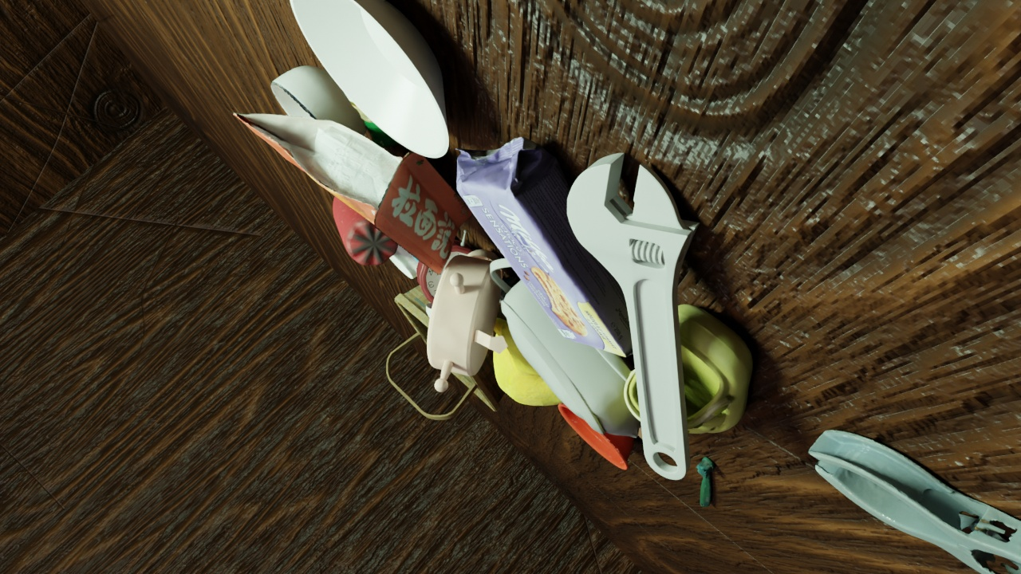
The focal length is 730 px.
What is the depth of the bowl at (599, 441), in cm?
103.5
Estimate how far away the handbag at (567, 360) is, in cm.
78.2
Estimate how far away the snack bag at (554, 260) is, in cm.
59.0
